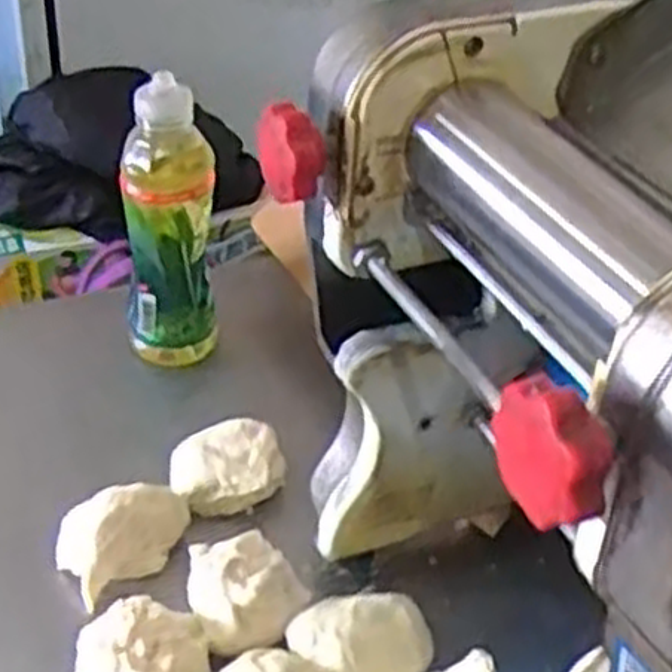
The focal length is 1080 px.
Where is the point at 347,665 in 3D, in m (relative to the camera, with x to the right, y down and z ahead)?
(0.005, 0.179, 0.597)

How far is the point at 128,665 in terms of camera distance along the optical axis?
1.910 feet

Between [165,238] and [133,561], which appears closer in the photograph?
[133,561]

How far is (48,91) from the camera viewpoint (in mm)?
1192

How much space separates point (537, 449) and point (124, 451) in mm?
604

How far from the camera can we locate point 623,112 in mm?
539

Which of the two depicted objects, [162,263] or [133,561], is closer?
[133,561]

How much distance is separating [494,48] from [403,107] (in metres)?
0.049

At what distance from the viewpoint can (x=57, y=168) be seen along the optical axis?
3.889ft

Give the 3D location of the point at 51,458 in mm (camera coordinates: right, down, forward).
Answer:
(-238, 102, 888)

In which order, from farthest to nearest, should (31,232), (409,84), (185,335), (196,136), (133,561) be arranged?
(31,232) → (185,335) → (196,136) → (133,561) → (409,84)

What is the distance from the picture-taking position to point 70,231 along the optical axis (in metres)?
1.193

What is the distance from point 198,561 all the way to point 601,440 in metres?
0.385

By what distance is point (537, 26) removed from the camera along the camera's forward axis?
1.627 ft

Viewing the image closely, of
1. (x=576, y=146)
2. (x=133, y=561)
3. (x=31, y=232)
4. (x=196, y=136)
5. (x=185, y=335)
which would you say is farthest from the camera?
(x=31, y=232)

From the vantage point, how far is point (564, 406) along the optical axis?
32.5 cm

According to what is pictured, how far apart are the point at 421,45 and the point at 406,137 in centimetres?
4.6

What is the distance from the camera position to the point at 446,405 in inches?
24.71

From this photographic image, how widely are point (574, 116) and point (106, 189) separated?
747mm

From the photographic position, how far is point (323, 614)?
0.625m

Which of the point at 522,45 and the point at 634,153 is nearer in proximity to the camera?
the point at 522,45

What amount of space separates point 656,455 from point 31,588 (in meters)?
0.717

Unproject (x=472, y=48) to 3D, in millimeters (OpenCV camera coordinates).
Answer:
(60, -129, 485)
